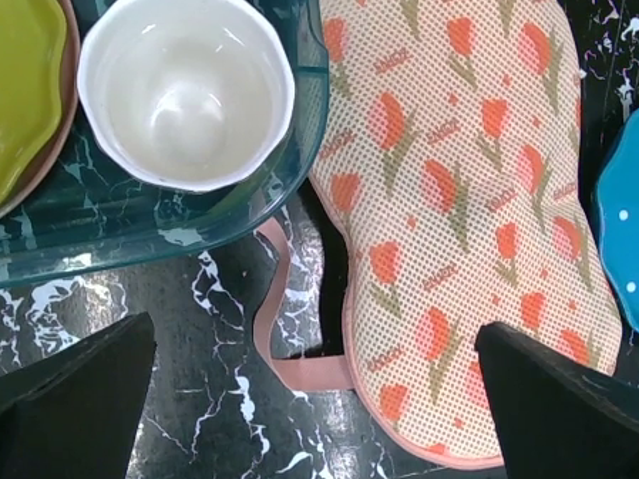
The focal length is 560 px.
Which of the spot at (441, 263) and the white cup at (185, 83) is the camera farther from?
Answer:
The spot at (441, 263)
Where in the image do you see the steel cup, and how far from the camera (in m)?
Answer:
This image doesn't seem to have a steel cup in it.
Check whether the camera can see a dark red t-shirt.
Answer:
No
The spot at (138, 40) closer than the spot at (365, 144)?
Answer:
Yes
Based on this photo, what's the distance between the spot at (638, 380) and the spot at (558, 405)? I need it in m.
Answer:
0.359m
